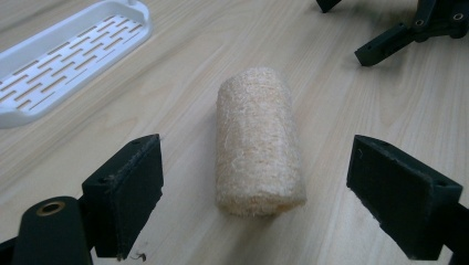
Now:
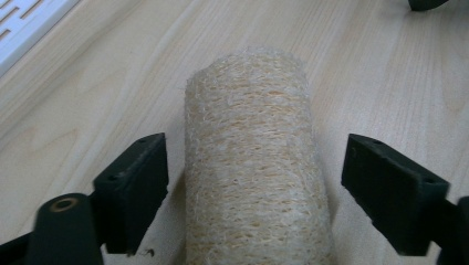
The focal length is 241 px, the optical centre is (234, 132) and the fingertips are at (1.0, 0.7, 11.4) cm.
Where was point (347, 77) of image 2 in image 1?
[319, 100]
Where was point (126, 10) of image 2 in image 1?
[174, 50]
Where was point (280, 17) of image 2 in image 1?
[275, 63]
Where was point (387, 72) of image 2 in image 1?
[345, 99]
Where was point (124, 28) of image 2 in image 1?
[172, 60]
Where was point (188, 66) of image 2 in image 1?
[213, 87]
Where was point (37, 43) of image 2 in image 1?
[113, 65]
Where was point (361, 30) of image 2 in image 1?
[328, 74]
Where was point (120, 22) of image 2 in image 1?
[169, 57]
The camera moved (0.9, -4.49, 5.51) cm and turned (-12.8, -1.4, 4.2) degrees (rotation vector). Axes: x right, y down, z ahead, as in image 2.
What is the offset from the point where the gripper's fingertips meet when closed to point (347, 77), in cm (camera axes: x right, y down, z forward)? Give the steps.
In image 1: (319, 100)
Lens distortion: small
With the camera's turn undone = (319, 100) rotated by (12.8, 1.4, -4.2) degrees = (326, 35)
Disparity in y = 35 - 77 = -42 px
Pixels from centre = 35 - 132 = -97 px
Depth = (focal length * move down - pixels from centre * move ahead) / disparity = (241 * (-4.49) - (-97) * 5.51) / (-42) = (-1082.09 - (-534.47)) / (-42) = -547.62 / (-42) = 13.0 cm
Right of the camera = (x - centre x) * depth / focal length = (347 - 234) * 13.0 / 241 = 6.1 cm
Down from the camera = (y - centre y) * depth / focal length = (77 - 132) * 13.0 / 241 = -3.0 cm
Offset = (right, down, depth) - fingertips = (6.1, -3.0, 13.0) - (1.0, 0.7, 11.4) = (5.1, -3.7, 1.6) cm
Would closing now pinch that exact spot? no
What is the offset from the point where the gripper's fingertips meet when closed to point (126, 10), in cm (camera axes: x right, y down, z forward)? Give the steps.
In image 1: (174, 50)
Lens distortion: small
With the camera's turn undone = (174, 50) rotated by (12.8, 1.4, -4.2) degrees = (166, -10)
Disparity in x = 166 - 126 = 40 px
Pixels from centre = 166 - 234 = -68 px
Depth = (focal length * move right - pixels from centre * move ahead) / disparity = (241 * 0.9 - (-68) * 5.51) / 40 = (216.9 - (-374.68)) / 40 = 591.58 / 40 = 14.8 cm
Right of the camera = (x - centre x) * depth / focal length = (126 - 234) * 14.8 / 241 = -6.6 cm
Down from the camera = (y - centre y) * depth / focal length = (10 - 132) * 14.8 / 241 = -7.5 cm
Offset = (right, down, depth) - fingertips = (-6.6, -7.5, 14.8) - (1.0, 0.7, 11.4) = (-7.6, -8.2, 3.4) cm
Would closing now pinch that exact spot? no
